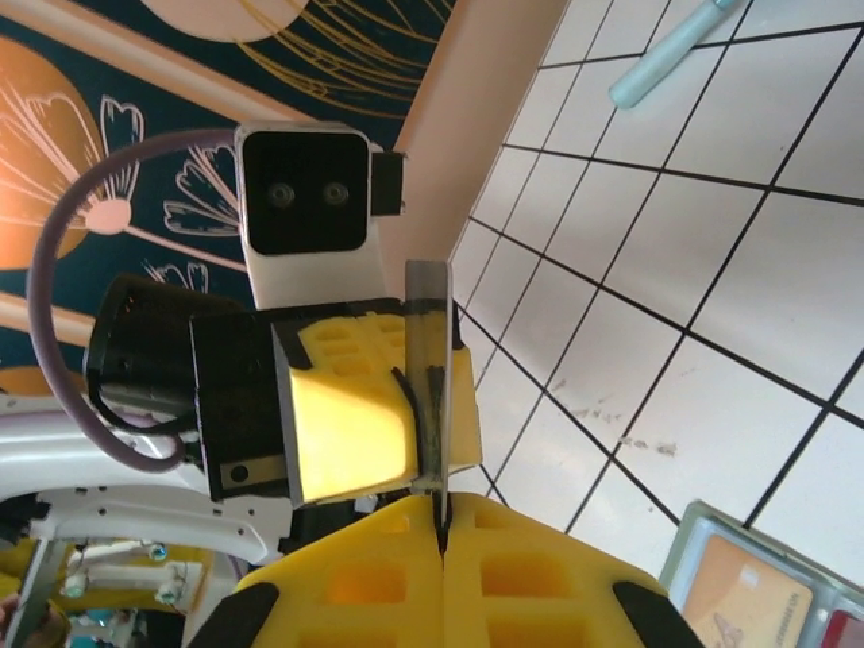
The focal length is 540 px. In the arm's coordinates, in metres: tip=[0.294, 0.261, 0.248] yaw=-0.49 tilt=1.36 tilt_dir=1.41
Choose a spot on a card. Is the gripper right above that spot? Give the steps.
Card: at (429, 378)
Going straight down, the gripper lands: right of the picture
Offset right in the picture ≈ 0.007 m (measured in the arm's xy plane; from this camera angle, the point appears left of the landing spot)
Offset up in the picture ≈ 0.025 m
Picture right, in the arm's axes = (cos(yaw), sin(yaw)) = (cos(-0.49), sin(-0.49)) = (0.882, -0.471)
Picture up, in the arm's axes = (-sin(yaw), cos(yaw)) = (0.471, 0.882)
Move = offset right * picture right + offset up * picture up = 0.007 * (0.882, -0.471) + 0.025 * (0.471, 0.882) = (0.018, 0.019) m
Target = tip + move = (0.294, 0.261) + (0.018, 0.019) = (0.312, 0.280) m
Distance to move = sqrt(0.018^2 + 0.019^2) = 0.026 m
Lined up (within 0.02 m)? 0.026 >= 0.02, so no
